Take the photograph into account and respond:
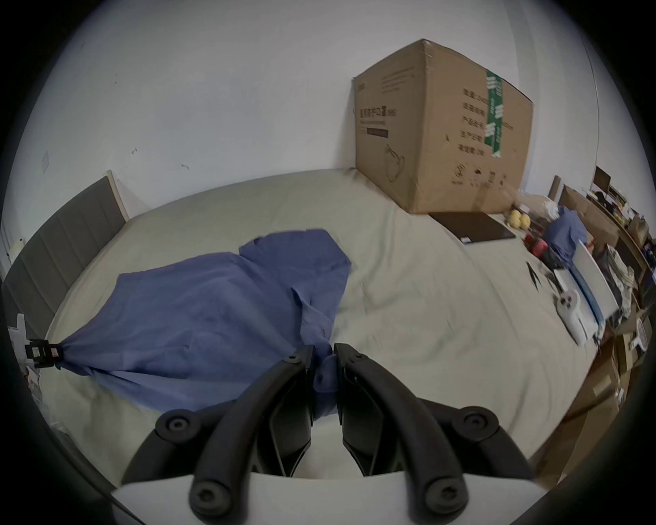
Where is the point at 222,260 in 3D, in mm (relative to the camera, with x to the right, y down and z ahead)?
(-208, -6, 349)

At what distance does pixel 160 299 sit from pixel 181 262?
0.11 m

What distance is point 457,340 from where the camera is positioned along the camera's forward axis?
224 millimetres

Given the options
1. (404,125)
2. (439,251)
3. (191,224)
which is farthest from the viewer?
(191,224)

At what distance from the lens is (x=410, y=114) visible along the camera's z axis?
38.7 cm

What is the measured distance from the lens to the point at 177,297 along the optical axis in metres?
0.28

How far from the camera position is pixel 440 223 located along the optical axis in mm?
474

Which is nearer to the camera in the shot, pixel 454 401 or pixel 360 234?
pixel 454 401

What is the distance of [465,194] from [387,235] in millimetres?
340

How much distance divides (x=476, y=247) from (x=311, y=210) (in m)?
0.45

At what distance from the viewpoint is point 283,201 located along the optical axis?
23.82 inches

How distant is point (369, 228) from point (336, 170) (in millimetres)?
594

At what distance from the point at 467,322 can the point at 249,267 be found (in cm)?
38.0

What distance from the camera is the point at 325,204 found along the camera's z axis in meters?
0.57

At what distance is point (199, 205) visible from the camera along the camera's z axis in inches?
27.25

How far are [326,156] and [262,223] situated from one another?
63.6 centimetres

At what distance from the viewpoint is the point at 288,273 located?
32.3 cm

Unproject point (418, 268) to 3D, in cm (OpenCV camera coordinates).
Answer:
(17.0, 0.9, 34.1)

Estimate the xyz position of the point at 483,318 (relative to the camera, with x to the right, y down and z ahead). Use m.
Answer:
(0.254, 0.090, 0.244)

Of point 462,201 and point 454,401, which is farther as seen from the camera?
point 462,201

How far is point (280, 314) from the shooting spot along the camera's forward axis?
0.865 feet

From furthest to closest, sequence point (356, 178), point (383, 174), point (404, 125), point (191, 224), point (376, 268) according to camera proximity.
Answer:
point (356, 178) > point (383, 174) > point (191, 224) > point (404, 125) > point (376, 268)

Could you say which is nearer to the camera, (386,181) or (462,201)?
(462,201)
